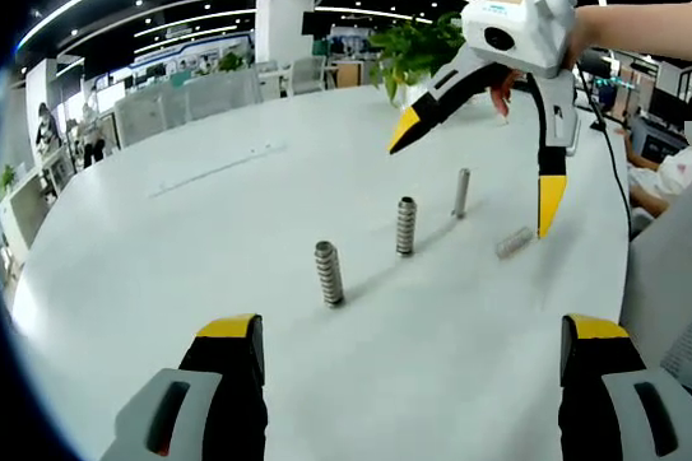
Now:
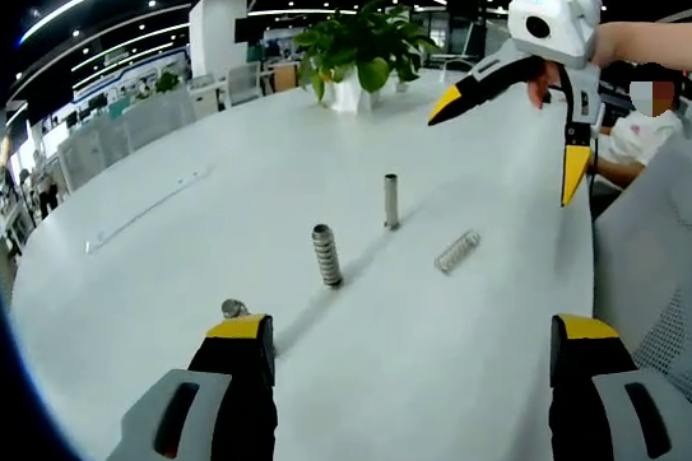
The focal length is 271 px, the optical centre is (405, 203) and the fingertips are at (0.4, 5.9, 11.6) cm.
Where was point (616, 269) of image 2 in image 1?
[643, 289]
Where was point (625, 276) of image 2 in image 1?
[651, 297]
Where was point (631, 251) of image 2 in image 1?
[658, 273]
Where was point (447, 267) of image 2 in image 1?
[504, 255]
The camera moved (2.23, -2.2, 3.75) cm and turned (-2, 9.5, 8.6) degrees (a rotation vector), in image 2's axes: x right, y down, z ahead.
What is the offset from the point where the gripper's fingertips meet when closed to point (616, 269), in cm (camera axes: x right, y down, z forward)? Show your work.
Same point in image 1: (643, 289)
Lens distortion: too large to triangulate
Depth by eye ≈ 20.2 cm
Right of the camera ≈ 20.8 cm
Down from the camera ≈ 6.5 cm
Offset = (right, down, depth) - fingertips = (20.8, 6.5, 20.2) - (0.4, 5.9, 11.6) = (20.4, 0.6, 8.6) cm
Is that point where the fingertips would close? no
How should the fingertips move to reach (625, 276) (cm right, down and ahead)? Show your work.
Same point in image 1: (651, 297)
Lens distortion: too large to triangulate
Depth by eye ≈ 18.5 cm
Right of the camera ≈ 20.6 cm
Down from the camera ≈ 6.9 cm
Offset = (right, down, depth) - fingertips = (20.6, 6.9, 18.5) - (0.4, 5.9, 11.6) = (20.2, 1.0, 6.9) cm
Is that point where the fingertips would close? no
